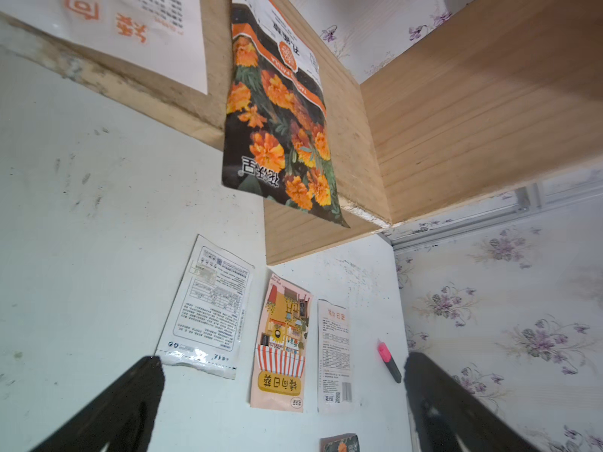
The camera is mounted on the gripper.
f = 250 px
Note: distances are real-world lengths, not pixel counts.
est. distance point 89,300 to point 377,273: 666 mm
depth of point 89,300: 231 mm
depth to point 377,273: 745 mm
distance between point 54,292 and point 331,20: 476 mm
